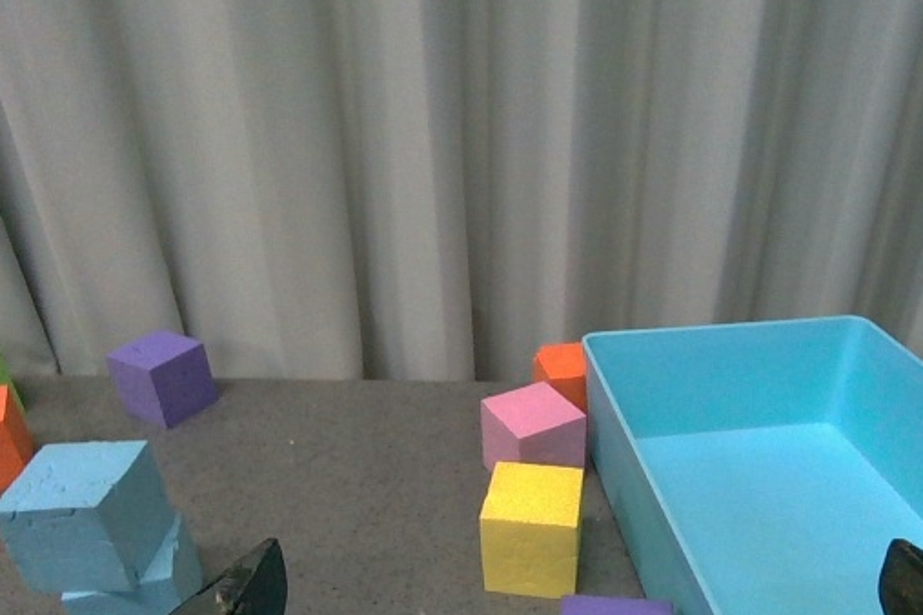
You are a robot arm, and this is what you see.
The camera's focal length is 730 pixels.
Would moving the gripper 10 cm in its pointing direction leave it still before the blue block at [84, 519]? Answer in JSON. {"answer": true}
How far across, left or right, is the blue block at [84, 519] from the jaws in centimetres? Answer in JSON. Use signs: + is right. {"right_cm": -22.1}
